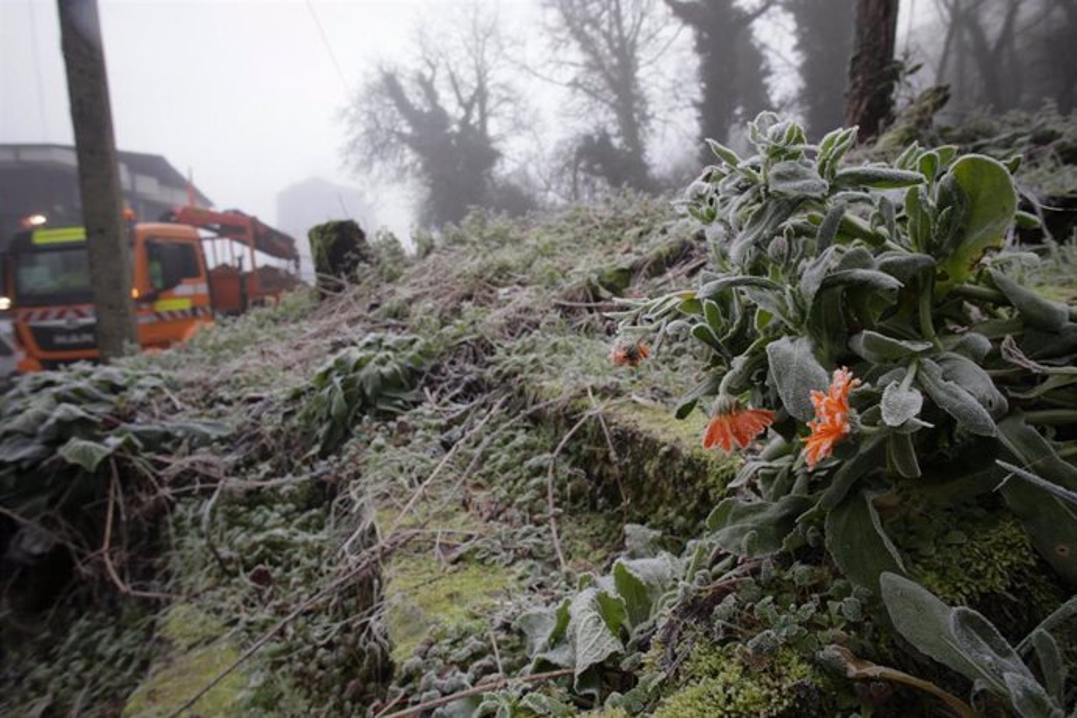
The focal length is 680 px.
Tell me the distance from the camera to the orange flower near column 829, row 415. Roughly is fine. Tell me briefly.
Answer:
15 inches, roughly.
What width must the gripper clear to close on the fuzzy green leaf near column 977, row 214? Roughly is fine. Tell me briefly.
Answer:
Around 2 inches across.
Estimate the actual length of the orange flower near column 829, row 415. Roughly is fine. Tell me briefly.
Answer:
2 inches.
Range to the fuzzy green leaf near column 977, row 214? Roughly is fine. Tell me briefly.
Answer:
About 18 inches from the camera.
